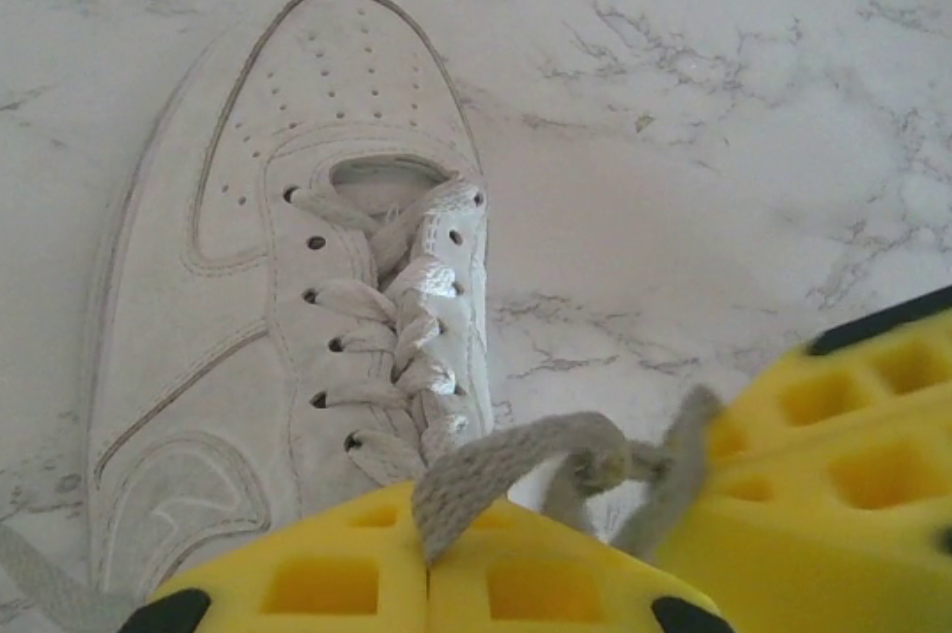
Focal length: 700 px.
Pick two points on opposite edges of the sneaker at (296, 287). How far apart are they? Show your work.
Actual size ≈ 8.8 cm
Edges: (104, 293), (485, 283)
Size in pixels = √((485 - 104)² + (293 - 283)²) = 381 px
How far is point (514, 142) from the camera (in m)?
0.267
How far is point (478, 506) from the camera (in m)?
0.074
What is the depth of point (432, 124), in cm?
17.3
